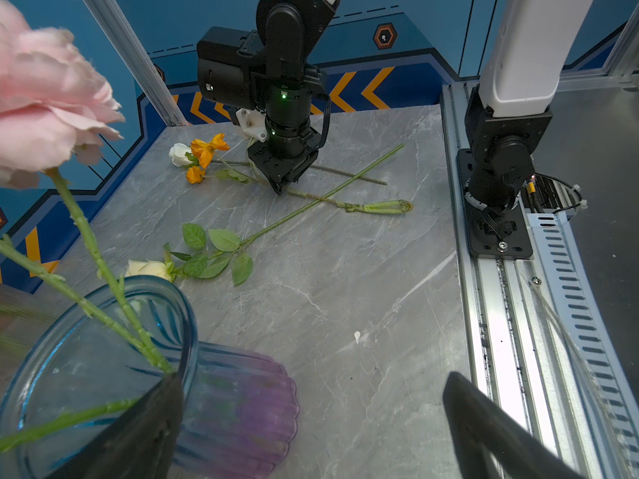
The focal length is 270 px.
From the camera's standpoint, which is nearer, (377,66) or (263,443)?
(263,443)

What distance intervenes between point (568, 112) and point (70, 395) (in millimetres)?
725

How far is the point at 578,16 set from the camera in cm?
21.3

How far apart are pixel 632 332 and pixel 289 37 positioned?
0.441 metres

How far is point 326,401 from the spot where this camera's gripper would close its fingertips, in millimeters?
240

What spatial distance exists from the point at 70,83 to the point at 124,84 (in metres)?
0.740

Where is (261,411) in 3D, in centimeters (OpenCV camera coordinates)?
(-4.9, 13.4, 22.5)

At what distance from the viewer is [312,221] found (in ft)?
1.470

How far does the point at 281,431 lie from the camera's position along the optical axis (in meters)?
0.252

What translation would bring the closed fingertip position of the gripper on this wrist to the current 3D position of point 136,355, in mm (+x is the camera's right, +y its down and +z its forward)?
(-115, 21, 77)

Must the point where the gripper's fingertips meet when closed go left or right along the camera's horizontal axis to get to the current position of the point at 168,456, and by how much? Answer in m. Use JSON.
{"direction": "left", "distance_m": 0.044}

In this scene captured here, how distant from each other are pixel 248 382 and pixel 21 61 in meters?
0.210

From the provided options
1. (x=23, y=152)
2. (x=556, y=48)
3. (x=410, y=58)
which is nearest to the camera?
(x=23, y=152)

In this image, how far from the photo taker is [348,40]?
55.7 cm

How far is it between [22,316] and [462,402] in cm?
51.6

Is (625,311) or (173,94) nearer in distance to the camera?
(625,311)

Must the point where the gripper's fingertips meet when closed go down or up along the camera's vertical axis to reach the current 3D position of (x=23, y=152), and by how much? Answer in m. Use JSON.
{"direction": "up", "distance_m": 0.081}

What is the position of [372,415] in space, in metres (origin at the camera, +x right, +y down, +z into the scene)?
(0.055, 0.174, 0.288)

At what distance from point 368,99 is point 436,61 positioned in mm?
158

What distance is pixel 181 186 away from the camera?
22.51 inches

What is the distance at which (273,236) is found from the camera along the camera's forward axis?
0.447 meters

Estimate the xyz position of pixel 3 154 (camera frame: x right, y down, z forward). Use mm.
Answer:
(-122, -31, 101)

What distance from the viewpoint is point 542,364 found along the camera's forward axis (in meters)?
0.287

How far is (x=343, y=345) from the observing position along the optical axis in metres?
0.332

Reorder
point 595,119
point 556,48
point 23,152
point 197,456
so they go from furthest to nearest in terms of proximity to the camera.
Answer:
point 595,119 → point 556,48 → point 197,456 → point 23,152

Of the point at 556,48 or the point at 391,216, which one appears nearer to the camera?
the point at 556,48

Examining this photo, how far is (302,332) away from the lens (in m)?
0.350
